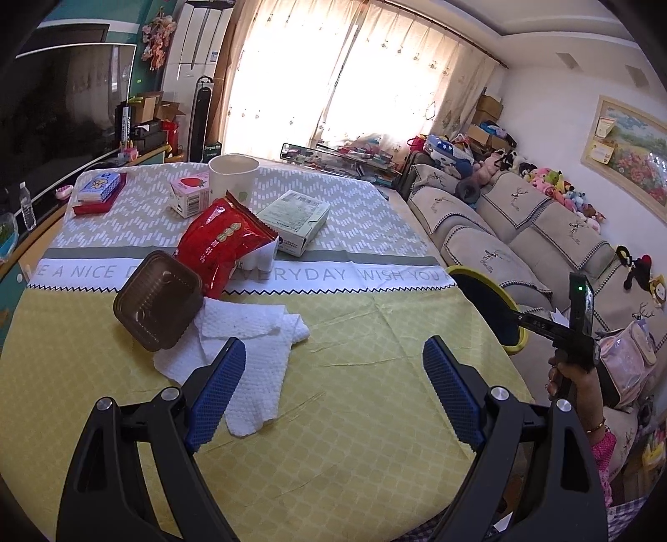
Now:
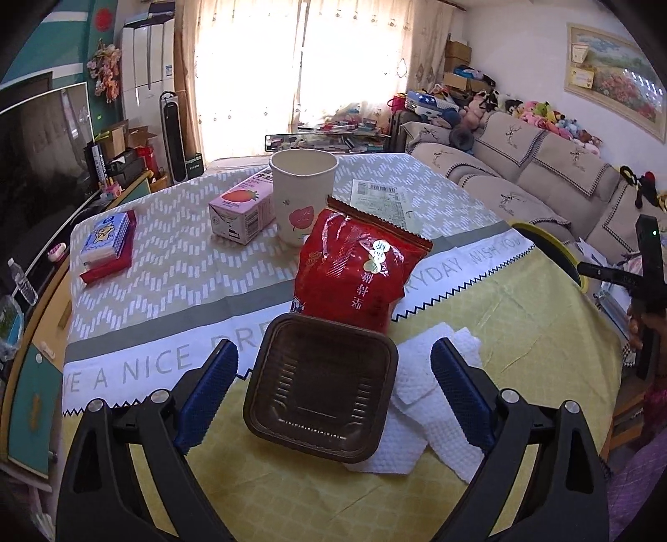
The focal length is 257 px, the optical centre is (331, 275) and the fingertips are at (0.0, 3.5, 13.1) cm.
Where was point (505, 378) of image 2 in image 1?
[322, 372]
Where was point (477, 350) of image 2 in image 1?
[294, 333]
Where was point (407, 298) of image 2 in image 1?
[271, 282]
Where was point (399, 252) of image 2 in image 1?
[248, 233]
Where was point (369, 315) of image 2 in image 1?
[207, 269]
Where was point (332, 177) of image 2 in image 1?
[252, 181]
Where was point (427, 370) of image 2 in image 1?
[237, 324]
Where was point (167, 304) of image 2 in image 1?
[118, 240]
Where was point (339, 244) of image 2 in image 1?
[213, 220]
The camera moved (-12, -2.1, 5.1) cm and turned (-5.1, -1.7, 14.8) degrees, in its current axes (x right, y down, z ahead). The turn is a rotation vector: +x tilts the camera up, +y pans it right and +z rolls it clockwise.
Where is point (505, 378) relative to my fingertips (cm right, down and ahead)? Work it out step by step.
Match in image 1: (322, 372)
Lens distortion: too large to triangulate
Depth: about 15.6 cm
Right of the camera: about 13.7 cm
Down from the camera: about 8.2 cm
From the fingertips = (right, down, depth) - fingertips = (13.7, 8.2, 15.6) - (0.0, 3.5, 13.1) = (13.7, 4.7, 2.5) cm
Would the fingertips close on that exact spot? no
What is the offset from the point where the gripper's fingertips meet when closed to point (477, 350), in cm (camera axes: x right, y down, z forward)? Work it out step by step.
Match in image 1: (294, 333)
Lens distortion: too large to triangulate
Depth: about 15.9 cm
Right of the camera: about 10.7 cm
Down from the camera: about 5.5 cm
From the fingertips = (right, down, depth) - fingertips = (10.7, 5.5, 15.9) - (0.0, 3.5, 13.1) = (10.7, 2.0, 2.8) cm
Would the fingertips close on that exact spot? no
